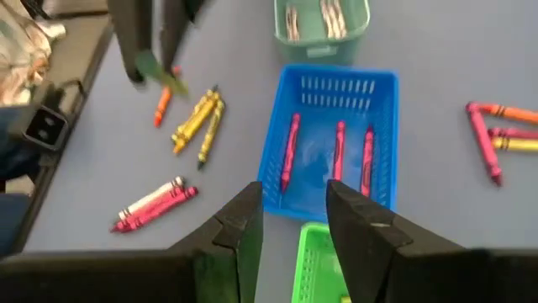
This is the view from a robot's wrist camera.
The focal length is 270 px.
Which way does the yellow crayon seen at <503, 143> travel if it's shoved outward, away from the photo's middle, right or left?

Right.

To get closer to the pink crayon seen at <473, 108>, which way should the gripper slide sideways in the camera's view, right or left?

Right.

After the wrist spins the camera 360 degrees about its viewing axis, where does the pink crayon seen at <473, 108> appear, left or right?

Right.

